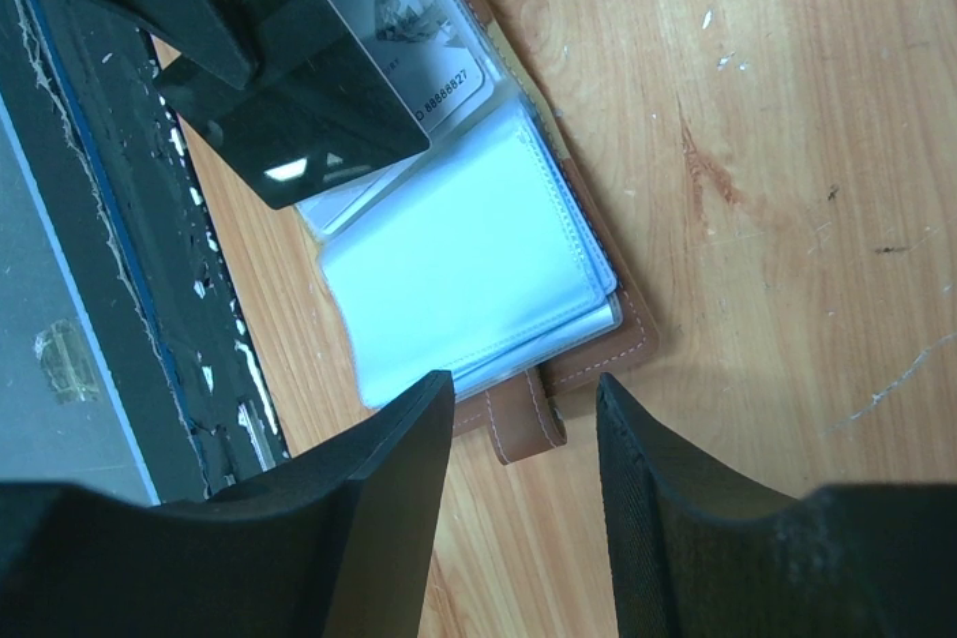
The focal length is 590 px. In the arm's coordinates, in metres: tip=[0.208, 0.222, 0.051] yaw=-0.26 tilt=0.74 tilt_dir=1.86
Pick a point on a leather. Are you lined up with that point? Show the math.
Leather: at (510, 409)
Going straight down, the gripper lands at: (545, 365)
Error right in the image ≈ -0.012 m
Error up in the image ≈ -0.017 m
Image right, in the arm's axes = (cos(yaw), sin(yaw)) = (cos(-0.26), sin(-0.26)) = (0.966, -0.257)
Image up, in the arm's axes = (-sin(yaw), cos(yaw)) = (0.257, 0.966)
Move = error right * image right + error up * image up = -0.012 * (0.966, -0.257) + (-0.017) * (0.257, 0.966) = (-0.016, -0.013) m
Target = tip + move = (0.208, 0.222) + (-0.016, -0.013) = (0.192, 0.209) m
Distance to move = sqrt((-0.016)^2 + (-0.013)^2) = 0.021 m
Lined up (within 0.02 m)? 0.021 >= 0.02, so no
